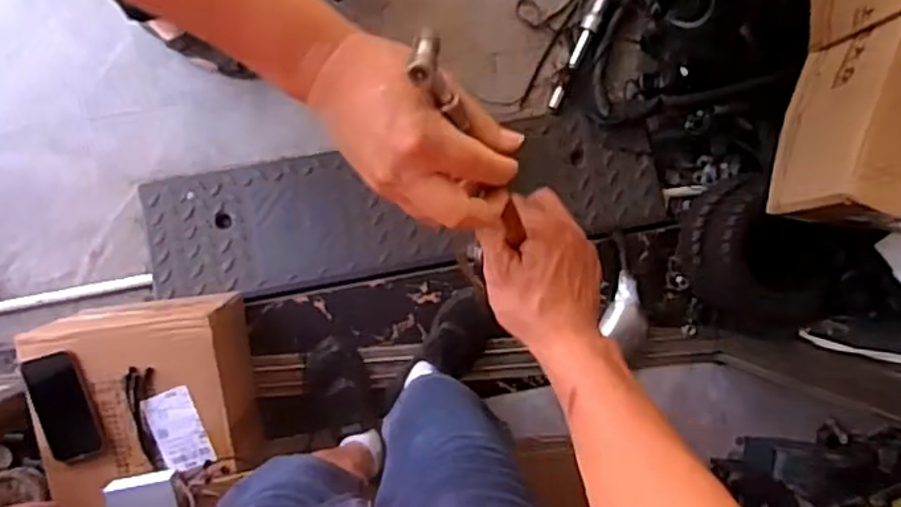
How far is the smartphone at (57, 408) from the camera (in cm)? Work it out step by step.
Edge pixels: (44, 355), (81, 461)
Actual size across the line of sight ≈ 17.0 cm
Size in pixels = √((81 - 44)² + (461 - 355)²) = 112 px
Focal length ≈ 740 px
Depth = focal length × actual size / size in pixels = 740 × 17.0 / 112 = 112.3 cm
